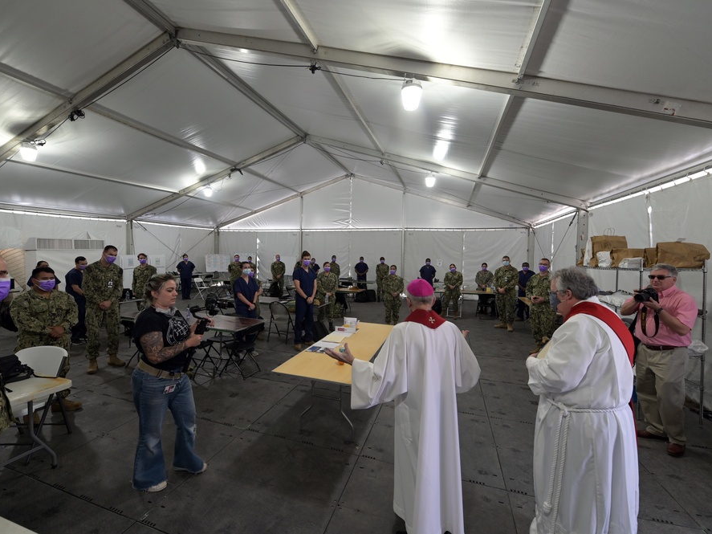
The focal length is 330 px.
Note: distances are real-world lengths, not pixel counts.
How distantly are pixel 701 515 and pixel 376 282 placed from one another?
1109cm

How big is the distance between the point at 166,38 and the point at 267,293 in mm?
9721

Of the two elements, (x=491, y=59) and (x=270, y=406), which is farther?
(x=270, y=406)

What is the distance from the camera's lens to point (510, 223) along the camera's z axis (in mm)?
12747

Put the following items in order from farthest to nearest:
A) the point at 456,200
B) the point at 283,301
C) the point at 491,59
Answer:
the point at 456,200 > the point at 283,301 > the point at 491,59

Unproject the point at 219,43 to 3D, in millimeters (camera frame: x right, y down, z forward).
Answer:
(-1933, -3143, 4575)

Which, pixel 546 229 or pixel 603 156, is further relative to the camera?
pixel 546 229

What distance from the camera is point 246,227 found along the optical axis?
1622cm

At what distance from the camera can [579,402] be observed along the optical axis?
1.93m

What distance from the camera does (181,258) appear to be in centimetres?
1473

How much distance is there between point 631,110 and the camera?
296cm

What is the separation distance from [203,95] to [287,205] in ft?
30.2

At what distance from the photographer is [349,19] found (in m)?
3.36

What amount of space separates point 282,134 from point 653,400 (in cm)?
905

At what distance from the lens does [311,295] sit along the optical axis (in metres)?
6.39

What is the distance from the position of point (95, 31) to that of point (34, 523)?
5.39 metres

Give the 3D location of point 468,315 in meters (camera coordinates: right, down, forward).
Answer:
(3.66, 1.58, 10.97)

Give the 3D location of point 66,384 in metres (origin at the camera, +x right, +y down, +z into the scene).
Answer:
(-2.40, 0.97, 2.63)

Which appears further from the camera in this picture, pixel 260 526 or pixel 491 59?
pixel 491 59

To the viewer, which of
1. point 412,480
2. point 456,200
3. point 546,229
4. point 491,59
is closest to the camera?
point 412,480

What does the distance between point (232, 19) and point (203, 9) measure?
1.11 ft

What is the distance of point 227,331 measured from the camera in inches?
176

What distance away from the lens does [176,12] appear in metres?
4.18
